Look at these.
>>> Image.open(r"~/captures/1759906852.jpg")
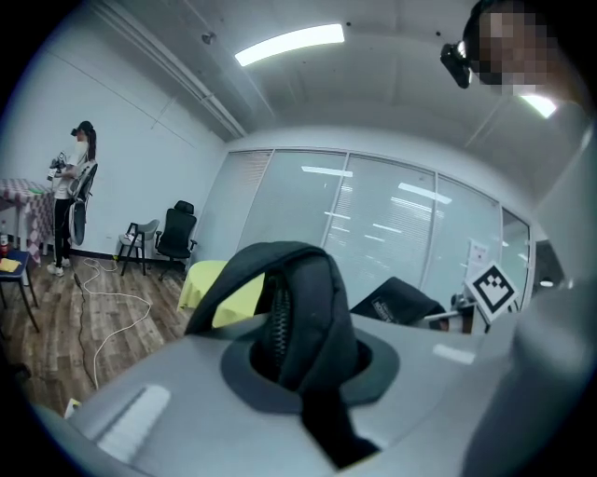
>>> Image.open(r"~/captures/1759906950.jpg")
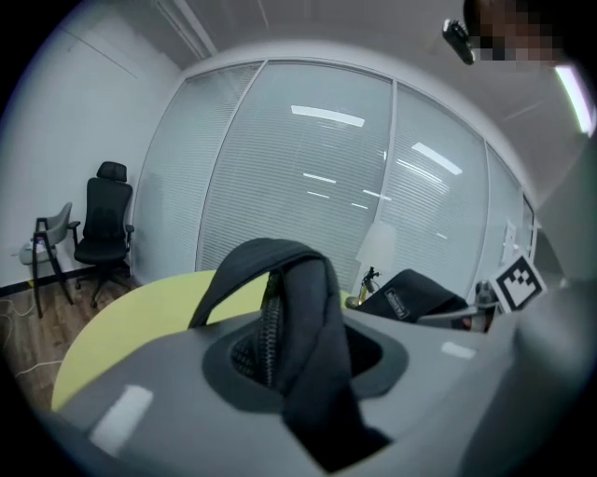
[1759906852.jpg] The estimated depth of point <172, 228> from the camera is 1.90 meters.
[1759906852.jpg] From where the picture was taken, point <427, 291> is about 1.10 meters away.
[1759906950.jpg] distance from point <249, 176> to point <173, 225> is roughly 0.76 meters
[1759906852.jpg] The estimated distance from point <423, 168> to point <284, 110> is 2.60 meters.
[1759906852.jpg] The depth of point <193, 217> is 2.21 meters.
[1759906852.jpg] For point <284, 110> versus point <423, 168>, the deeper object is point <284, 110>.
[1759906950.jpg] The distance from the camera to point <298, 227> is 0.81 meters.
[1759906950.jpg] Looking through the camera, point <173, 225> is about 0.91 meters away.
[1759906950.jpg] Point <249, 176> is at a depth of 0.82 meters.
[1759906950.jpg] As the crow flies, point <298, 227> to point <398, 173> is 0.72 meters.
